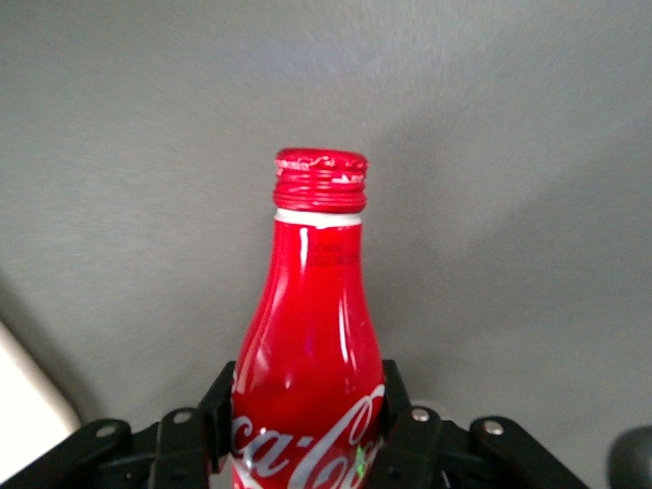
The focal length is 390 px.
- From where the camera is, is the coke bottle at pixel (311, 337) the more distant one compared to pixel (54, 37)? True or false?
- False.
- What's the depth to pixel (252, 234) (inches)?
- 7.2 in.
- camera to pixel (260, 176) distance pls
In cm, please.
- 17.8 cm.
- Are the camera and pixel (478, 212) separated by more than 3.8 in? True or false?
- True.
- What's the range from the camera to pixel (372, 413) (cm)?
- 11.2 cm.
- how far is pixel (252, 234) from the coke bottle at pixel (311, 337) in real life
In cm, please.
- 8.8 cm.
